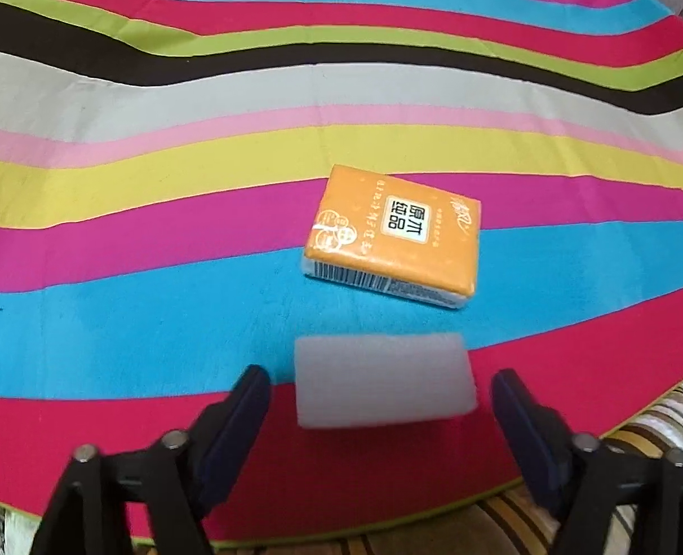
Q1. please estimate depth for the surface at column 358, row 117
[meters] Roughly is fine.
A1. 0.21

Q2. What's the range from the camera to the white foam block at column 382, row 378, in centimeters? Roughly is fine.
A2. 10

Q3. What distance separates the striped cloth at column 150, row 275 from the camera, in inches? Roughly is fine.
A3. 6

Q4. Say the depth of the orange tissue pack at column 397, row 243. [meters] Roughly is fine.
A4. 0.14

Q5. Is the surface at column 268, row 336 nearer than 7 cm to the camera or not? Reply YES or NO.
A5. NO

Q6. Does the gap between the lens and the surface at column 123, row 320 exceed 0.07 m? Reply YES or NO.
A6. YES

